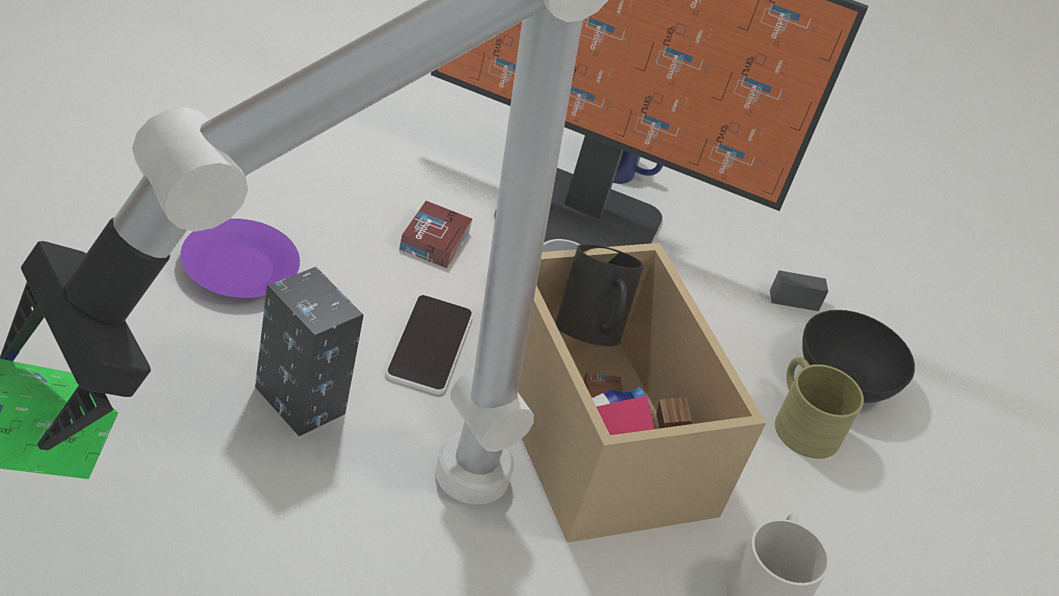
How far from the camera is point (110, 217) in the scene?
179.7 centimetres

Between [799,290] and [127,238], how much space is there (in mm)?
1109

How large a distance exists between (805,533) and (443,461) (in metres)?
0.413

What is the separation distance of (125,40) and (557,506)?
102.5 cm

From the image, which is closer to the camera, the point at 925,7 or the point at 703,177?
the point at 703,177

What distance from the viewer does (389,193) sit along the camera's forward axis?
1954mm

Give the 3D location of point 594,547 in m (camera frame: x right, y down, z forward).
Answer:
(0.074, 0.284, 1.572)

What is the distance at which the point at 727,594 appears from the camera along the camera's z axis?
156.1 cm

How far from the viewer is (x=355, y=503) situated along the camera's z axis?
1.546 metres

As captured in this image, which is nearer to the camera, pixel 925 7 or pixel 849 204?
pixel 849 204

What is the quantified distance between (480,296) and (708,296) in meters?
0.331

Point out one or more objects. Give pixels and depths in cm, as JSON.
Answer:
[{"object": "box", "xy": [436, 234], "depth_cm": 186.7}, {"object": "plate", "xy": [239, 258], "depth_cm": 178.7}]

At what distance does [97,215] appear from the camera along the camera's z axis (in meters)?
1.794

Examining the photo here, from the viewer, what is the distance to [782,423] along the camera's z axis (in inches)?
69.13

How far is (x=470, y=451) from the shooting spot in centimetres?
154.6

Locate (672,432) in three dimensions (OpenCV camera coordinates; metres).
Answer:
(0.154, 0.145, 1.492)

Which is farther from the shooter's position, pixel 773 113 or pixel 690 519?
pixel 773 113

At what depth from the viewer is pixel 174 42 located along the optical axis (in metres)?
2.106
